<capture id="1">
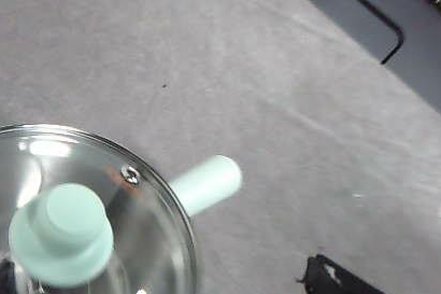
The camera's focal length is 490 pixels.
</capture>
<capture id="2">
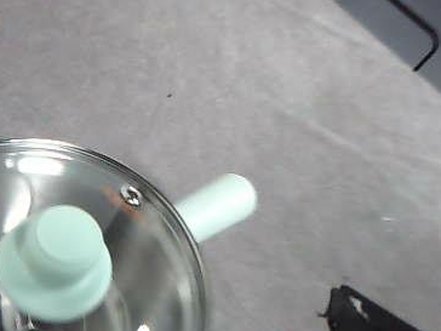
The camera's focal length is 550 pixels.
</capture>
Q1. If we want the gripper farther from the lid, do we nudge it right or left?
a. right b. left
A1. a

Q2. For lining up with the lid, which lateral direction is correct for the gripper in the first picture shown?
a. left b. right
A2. a

